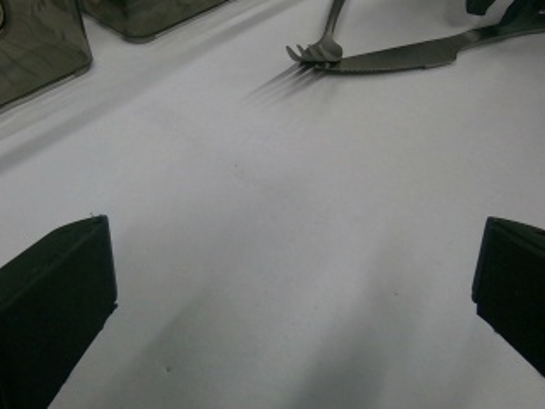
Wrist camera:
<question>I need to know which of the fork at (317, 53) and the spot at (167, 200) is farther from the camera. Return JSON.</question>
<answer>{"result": "fork at (317, 53)"}</answer>
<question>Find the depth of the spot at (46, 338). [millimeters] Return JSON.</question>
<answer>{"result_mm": 60}</answer>
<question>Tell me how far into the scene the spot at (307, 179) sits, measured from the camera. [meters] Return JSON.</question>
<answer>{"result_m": 0.162}</answer>
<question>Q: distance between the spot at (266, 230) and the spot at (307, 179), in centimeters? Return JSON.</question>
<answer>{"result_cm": 3.3}</answer>
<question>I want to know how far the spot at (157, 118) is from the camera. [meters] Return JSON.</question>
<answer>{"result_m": 0.173}</answer>
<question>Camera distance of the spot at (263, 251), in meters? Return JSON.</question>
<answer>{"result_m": 0.138}</answer>
